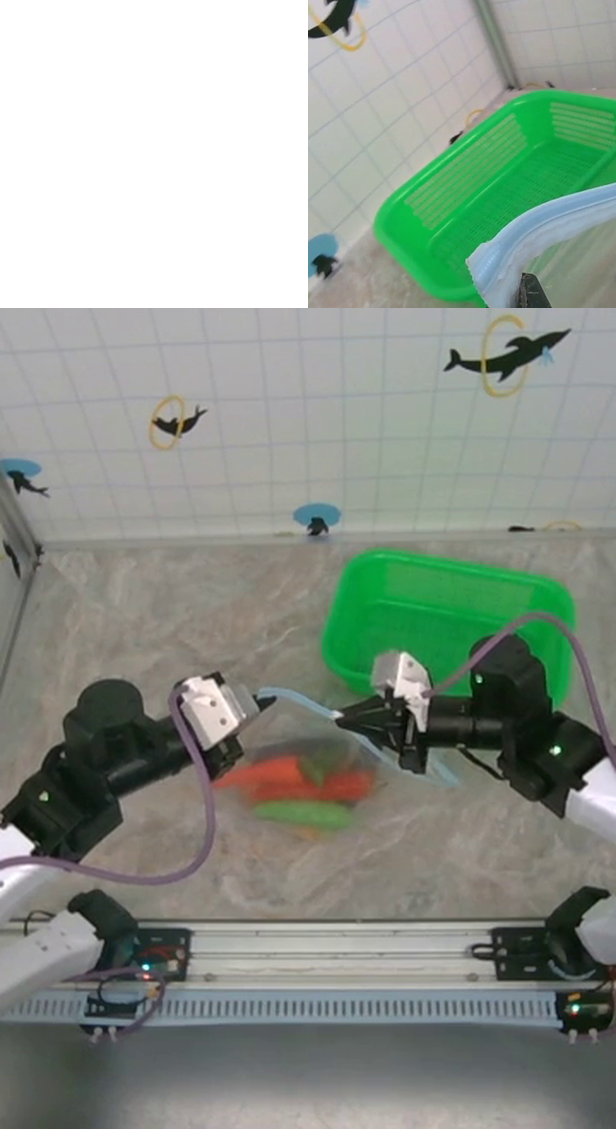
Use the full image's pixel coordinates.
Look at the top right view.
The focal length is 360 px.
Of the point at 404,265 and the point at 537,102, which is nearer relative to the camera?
the point at 404,265

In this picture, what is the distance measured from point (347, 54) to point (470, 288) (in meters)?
0.491

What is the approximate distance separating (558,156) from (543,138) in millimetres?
58

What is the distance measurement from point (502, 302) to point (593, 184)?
0.390 metres

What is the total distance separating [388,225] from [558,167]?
0.288m

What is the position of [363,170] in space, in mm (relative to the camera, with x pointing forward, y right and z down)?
(712, -186, 32)

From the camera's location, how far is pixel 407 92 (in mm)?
770

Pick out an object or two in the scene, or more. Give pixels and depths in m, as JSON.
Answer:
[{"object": "green plastic basket", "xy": [498, 199], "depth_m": 0.594}]

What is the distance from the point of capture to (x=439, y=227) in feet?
1.946

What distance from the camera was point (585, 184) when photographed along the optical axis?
40.5 cm

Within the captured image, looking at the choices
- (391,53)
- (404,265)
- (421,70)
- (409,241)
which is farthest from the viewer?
(421,70)

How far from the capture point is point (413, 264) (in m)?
0.423

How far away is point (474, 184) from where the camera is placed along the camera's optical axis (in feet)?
2.036

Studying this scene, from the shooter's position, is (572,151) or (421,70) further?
(421,70)

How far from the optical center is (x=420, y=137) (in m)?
0.800

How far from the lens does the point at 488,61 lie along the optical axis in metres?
0.934

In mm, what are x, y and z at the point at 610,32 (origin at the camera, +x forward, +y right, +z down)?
(732, 317, -262)

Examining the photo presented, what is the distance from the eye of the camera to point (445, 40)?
2.720ft
